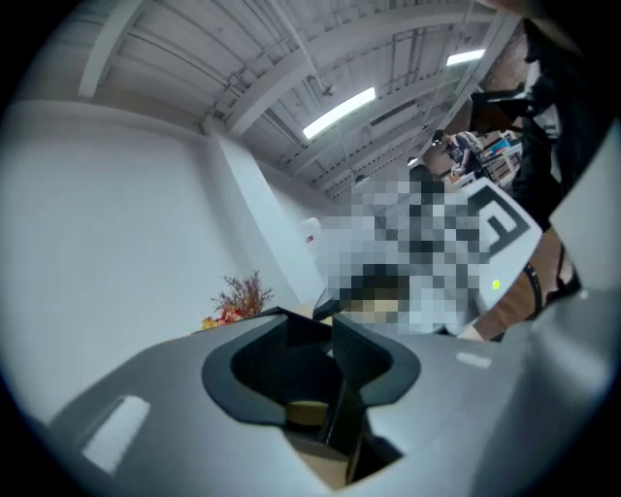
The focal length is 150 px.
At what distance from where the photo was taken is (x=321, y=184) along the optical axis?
4205 mm

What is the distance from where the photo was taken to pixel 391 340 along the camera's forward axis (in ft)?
0.215

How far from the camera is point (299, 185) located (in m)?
3.504

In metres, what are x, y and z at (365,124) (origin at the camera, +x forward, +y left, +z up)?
(2.426, -1.139, 2.547)

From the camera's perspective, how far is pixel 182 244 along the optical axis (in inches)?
31.29

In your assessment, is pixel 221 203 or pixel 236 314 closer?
pixel 236 314

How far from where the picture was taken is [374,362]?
0.208ft

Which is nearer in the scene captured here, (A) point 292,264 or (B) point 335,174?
(A) point 292,264

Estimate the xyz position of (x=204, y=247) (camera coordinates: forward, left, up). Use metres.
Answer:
(0.926, 0.772, -0.004)

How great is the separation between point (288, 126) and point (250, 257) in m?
2.545

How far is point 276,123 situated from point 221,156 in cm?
146.4

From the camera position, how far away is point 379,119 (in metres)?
2.580

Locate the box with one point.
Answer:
[340, 422]

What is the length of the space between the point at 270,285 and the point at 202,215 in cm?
79.3

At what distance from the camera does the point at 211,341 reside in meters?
0.062

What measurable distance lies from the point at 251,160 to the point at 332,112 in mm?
1263

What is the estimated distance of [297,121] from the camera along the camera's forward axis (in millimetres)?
2217

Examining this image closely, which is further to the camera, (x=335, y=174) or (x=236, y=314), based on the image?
(x=335, y=174)
